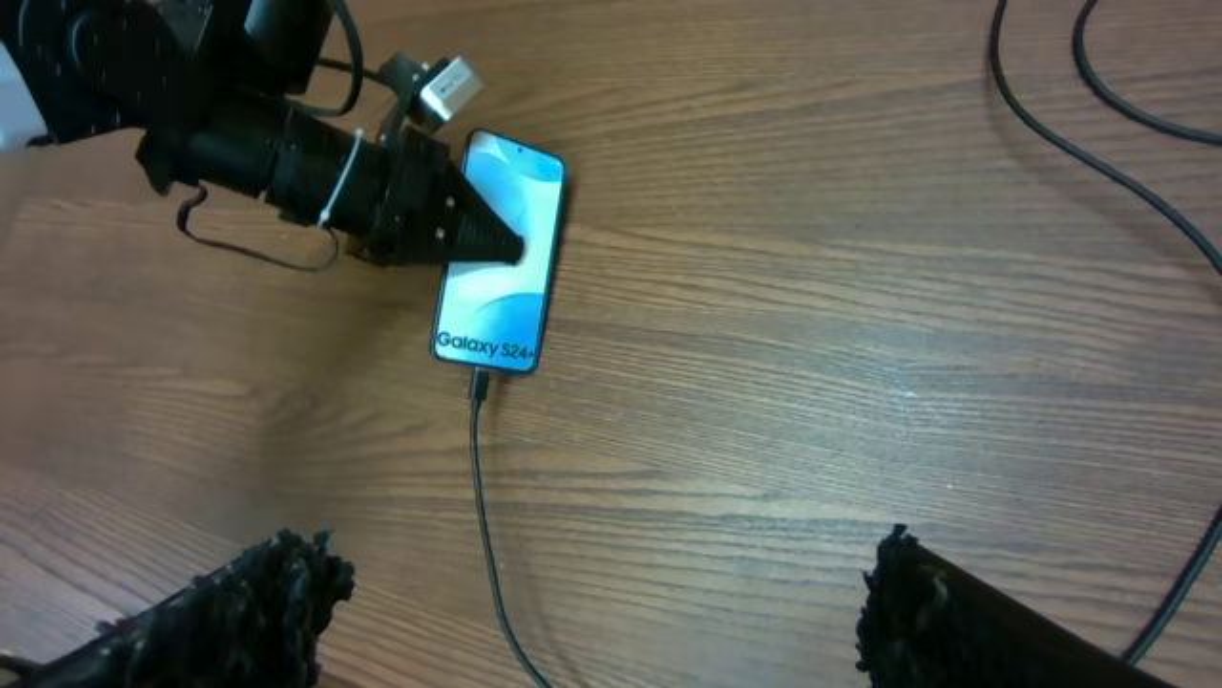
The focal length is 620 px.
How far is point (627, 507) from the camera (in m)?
0.392
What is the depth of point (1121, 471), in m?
0.314
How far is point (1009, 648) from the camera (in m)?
0.064
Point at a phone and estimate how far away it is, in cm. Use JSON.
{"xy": [493, 297], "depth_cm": 42.9}
